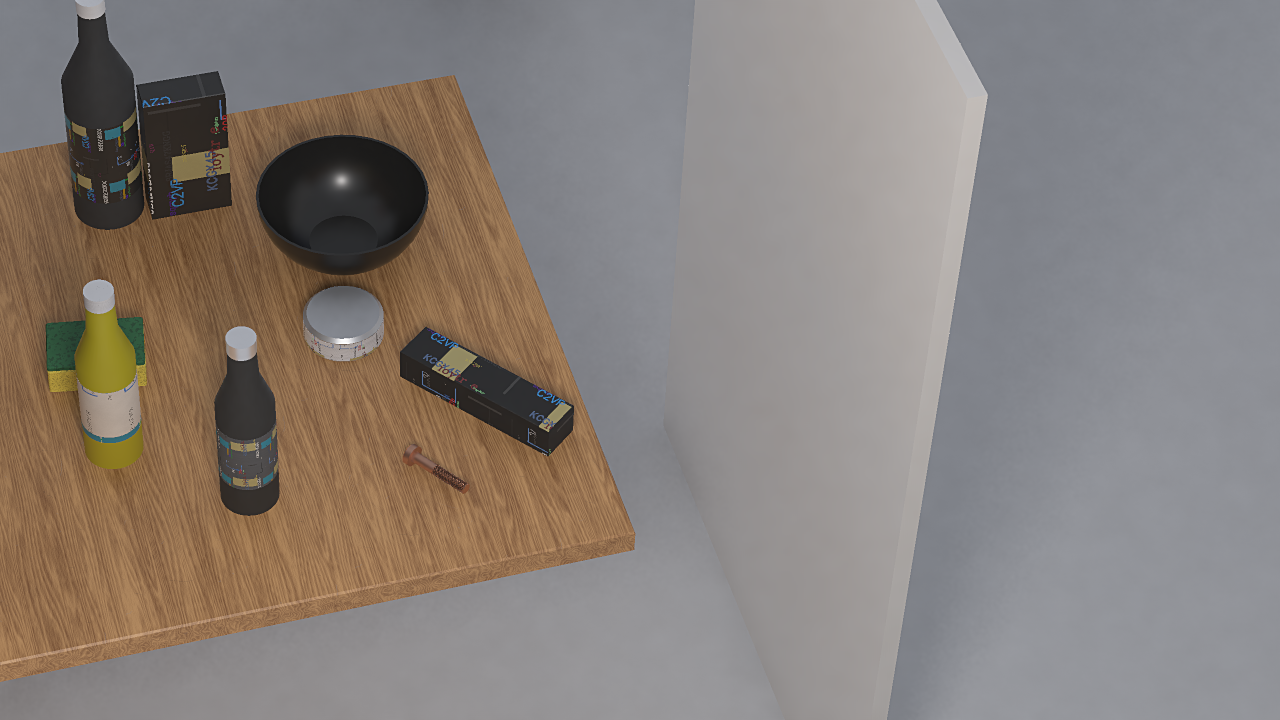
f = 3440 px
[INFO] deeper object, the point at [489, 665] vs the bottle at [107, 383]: The point at [489, 665]
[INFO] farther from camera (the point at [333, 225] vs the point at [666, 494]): The point at [666, 494]
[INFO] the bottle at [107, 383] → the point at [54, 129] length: 5 feet
